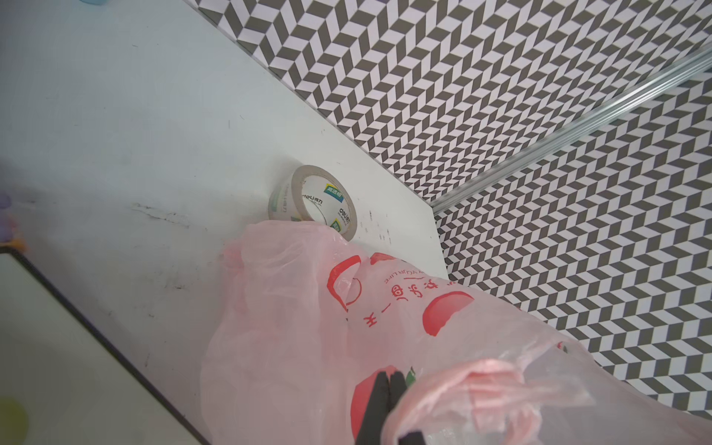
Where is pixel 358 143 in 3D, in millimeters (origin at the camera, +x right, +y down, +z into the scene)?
(-51, -209, 562)

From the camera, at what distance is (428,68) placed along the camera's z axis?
44.7 cm

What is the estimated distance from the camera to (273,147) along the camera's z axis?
0.345 meters

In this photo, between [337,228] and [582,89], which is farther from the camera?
[582,89]

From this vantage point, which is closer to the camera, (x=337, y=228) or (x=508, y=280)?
(x=337, y=228)

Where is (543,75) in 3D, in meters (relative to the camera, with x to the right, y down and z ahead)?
(0.316, -0.305, 0.485)

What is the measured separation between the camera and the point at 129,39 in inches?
9.64

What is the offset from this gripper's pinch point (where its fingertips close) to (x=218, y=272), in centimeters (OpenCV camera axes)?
(-15.1, -2.4, 13.7)

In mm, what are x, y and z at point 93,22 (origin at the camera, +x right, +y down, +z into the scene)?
(-258, -184, 225)

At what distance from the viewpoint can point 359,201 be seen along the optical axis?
46.8cm

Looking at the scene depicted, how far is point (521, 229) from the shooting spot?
0.651m

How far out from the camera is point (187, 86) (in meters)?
0.275

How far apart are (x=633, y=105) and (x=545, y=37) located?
0.962 feet

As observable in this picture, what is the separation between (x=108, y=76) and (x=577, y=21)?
2.064 ft

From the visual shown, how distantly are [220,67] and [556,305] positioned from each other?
2.439ft

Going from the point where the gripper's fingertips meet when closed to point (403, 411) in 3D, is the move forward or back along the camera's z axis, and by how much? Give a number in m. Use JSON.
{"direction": "back", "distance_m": 0.024}

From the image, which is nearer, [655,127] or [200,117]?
[200,117]

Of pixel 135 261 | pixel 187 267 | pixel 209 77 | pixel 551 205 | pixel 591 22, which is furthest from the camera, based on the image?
pixel 551 205

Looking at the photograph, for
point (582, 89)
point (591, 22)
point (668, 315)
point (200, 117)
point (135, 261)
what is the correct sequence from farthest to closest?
point (582, 89) > point (668, 315) > point (591, 22) > point (200, 117) > point (135, 261)

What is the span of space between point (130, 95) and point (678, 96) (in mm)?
895

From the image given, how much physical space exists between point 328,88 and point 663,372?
0.778 m

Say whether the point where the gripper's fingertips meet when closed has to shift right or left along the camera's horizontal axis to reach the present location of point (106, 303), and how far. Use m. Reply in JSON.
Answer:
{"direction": "left", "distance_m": 0.186}

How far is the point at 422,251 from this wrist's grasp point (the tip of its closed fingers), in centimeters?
53.5

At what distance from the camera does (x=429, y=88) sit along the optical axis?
0.478 m

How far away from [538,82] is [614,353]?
1.734 ft

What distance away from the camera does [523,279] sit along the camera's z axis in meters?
0.626

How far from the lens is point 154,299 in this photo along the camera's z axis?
0.188 m
